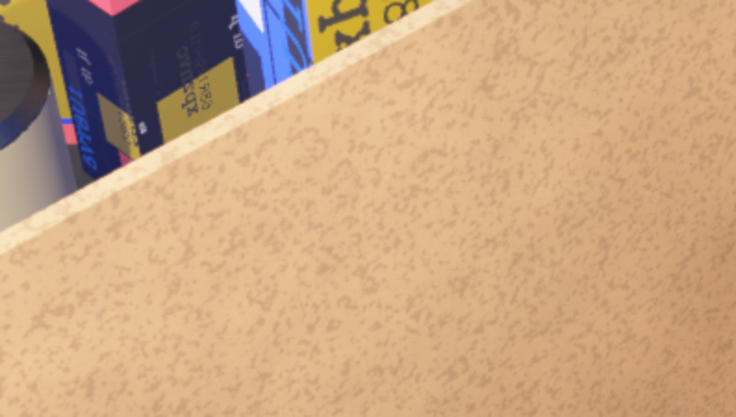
pixel (594, 345) vs pixel (286, 223) closest: Pixel (286, 223)
camera-to-pixel (347, 340) distance: 0.492 m
pixel (301, 414) range from camera: 0.496 m
